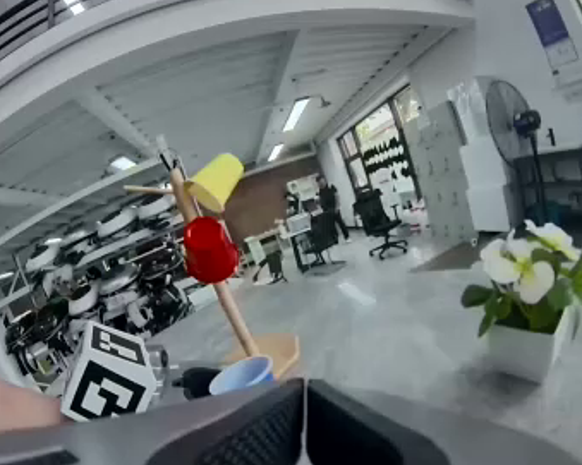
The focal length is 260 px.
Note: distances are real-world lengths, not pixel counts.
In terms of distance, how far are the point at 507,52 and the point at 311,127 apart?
3482 mm

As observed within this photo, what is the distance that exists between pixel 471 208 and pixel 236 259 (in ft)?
10.31

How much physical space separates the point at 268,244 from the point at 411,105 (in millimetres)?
3780

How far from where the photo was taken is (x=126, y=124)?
2.63 metres

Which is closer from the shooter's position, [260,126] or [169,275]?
[169,275]

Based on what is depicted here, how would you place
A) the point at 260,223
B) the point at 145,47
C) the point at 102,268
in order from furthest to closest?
the point at 260,223, the point at 102,268, the point at 145,47

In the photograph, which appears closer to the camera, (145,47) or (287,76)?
(145,47)

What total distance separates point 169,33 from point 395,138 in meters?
3.99

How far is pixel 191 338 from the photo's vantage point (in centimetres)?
64.6

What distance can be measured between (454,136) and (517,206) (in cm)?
106.9

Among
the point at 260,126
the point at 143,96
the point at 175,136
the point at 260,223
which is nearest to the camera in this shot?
the point at 143,96

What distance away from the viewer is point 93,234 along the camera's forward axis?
1.69 m

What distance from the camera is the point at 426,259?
285.5 cm

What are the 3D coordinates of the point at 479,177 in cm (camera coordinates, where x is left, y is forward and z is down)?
(-202.9, 237.0, -63.3)

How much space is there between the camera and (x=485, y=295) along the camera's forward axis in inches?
7.42

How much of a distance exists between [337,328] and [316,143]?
504.2cm

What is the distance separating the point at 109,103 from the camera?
2.20 metres

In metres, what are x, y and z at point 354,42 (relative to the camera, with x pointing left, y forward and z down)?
(-0.731, 2.744, -2.354)

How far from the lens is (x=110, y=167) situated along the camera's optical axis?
295.7 centimetres

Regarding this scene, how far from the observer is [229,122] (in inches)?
156.41

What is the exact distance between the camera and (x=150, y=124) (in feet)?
10.00

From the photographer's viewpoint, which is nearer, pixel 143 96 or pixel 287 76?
pixel 143 96

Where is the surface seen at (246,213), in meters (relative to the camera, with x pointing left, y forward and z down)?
(0.905, 5.218, -0.386)
